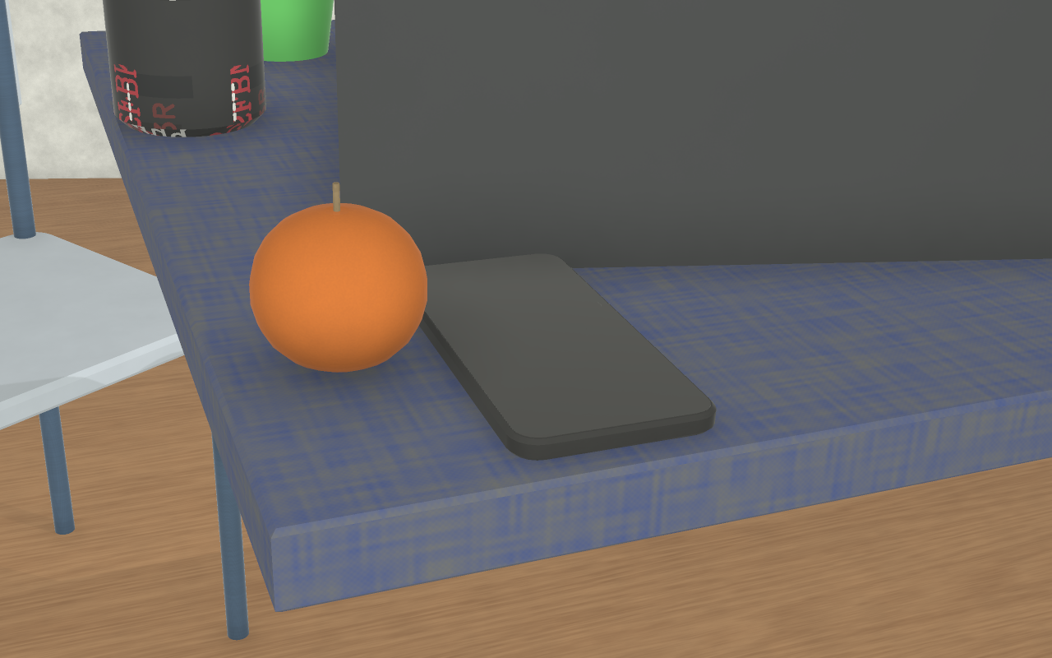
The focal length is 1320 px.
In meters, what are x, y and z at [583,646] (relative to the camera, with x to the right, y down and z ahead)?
(0.076, 0.415, 1.733)

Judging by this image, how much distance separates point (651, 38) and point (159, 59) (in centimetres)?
30.9

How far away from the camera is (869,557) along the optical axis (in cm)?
193.9

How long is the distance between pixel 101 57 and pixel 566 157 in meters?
0.48

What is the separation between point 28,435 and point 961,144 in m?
1.92

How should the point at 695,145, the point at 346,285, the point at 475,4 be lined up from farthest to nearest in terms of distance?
the point at 695,145
the point at 475,4
the point at 346,285

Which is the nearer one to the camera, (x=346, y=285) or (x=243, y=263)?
(x=346, y=285)

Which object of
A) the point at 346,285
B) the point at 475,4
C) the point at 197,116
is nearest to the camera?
the point at 346,285

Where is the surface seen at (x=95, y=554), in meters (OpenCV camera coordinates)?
(-0.614, 0.322, 1.888)

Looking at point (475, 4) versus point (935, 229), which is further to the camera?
point (935, 229)

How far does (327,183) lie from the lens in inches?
26.75

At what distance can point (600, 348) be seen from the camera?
0.49 metres

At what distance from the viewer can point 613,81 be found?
0.55 m

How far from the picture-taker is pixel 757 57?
554 millimetres

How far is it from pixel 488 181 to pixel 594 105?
0.180ft

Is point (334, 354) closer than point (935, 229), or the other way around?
point (334, 354)

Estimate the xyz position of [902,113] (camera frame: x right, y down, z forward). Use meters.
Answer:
(0.163, -0.093, 0.573)

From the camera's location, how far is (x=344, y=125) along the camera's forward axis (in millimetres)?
544

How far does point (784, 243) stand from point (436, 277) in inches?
6.30

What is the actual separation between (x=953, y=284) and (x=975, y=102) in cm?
7.9

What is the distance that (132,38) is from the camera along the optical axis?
0.72 meters

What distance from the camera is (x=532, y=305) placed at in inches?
20.63

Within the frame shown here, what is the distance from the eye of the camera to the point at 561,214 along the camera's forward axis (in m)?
0.57
